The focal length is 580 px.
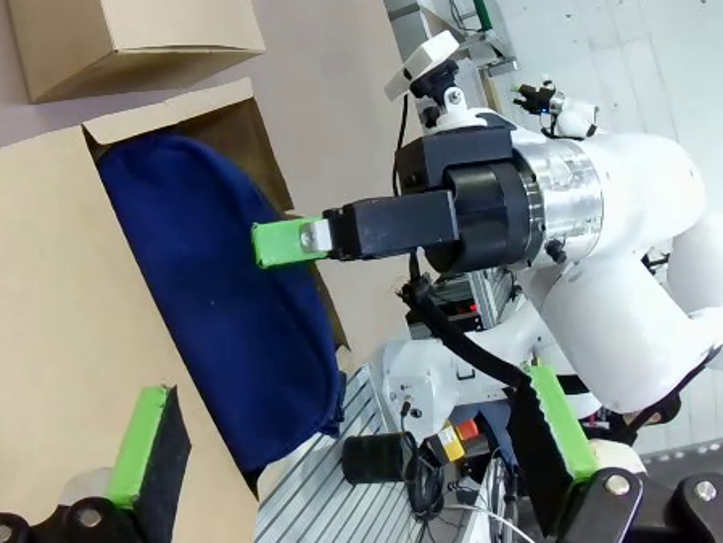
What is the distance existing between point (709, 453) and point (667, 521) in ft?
12.899

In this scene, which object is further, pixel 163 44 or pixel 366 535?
pixel 366 535

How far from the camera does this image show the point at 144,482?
0.100 meters

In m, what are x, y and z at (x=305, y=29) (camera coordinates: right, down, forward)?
(-0.073, -0.323, 0.734)

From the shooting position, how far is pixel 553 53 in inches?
115.75

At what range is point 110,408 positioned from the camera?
0.761 feet

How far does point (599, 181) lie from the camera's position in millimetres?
368

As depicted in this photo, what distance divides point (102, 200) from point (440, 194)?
176 millimetres

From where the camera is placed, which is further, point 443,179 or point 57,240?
point 443,179

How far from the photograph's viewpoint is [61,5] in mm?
293

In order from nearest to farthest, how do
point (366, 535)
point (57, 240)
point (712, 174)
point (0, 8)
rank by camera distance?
point (57, 240), point (0, 8), point (366, 535), point (712, 174)

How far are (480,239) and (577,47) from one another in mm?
3016

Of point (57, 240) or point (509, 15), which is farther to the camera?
point (509, 15)

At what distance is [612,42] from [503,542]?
2.650 meters

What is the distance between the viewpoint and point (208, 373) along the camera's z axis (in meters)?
0.318

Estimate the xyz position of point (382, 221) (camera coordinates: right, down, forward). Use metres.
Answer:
(0.011, -0.026, 0.305)

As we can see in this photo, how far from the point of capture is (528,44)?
2.968 m

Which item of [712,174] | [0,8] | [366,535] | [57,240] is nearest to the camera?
[57,240]

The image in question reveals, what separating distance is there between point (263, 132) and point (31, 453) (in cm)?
32.1

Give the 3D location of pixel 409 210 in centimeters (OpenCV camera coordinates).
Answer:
(2.6, -3.2, 31.0)

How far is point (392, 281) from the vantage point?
33.40 inches

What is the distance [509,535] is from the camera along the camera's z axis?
1219 mm

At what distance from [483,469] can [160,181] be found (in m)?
1.201
